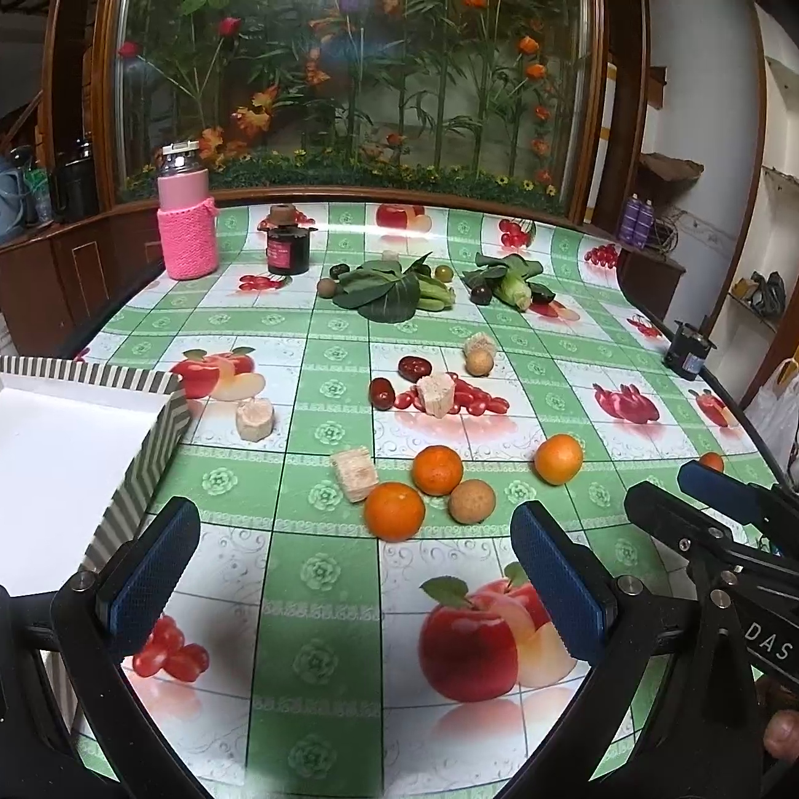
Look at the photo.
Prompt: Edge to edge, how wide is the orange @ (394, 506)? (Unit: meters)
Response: Around 0.032 meters across.

